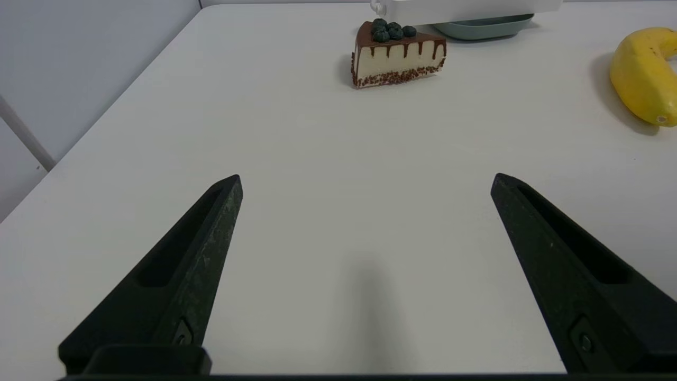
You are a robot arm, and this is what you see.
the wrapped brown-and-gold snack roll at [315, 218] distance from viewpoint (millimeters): Wrapped brown-and-gold snack roll not visible
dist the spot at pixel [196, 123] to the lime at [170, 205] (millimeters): Lime not found
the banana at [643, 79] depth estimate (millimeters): 303
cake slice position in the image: [399, 61]
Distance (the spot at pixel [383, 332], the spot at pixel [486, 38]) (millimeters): 414
